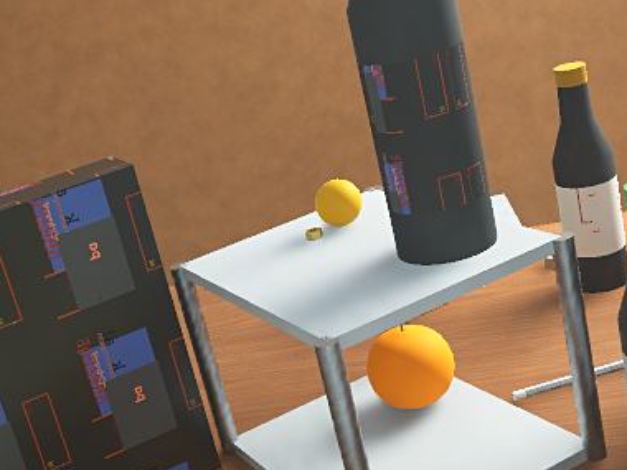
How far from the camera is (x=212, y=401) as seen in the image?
0.96 metres

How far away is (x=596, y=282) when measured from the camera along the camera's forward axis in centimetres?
112.7

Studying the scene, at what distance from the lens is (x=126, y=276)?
0.86 m

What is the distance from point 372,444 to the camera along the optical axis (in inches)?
36.15

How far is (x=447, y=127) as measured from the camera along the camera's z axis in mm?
763

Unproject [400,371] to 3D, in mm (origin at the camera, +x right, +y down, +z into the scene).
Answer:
(73, 116, 924)

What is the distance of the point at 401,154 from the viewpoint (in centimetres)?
77.2

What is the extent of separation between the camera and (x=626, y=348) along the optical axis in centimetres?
74.6

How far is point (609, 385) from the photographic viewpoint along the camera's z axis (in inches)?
37.32

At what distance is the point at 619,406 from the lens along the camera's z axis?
2.989 feet

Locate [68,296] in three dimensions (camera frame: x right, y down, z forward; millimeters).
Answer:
(-193, 48, 845)

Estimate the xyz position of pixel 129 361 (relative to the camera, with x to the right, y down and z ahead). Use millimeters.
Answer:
(-150, 104, 880)
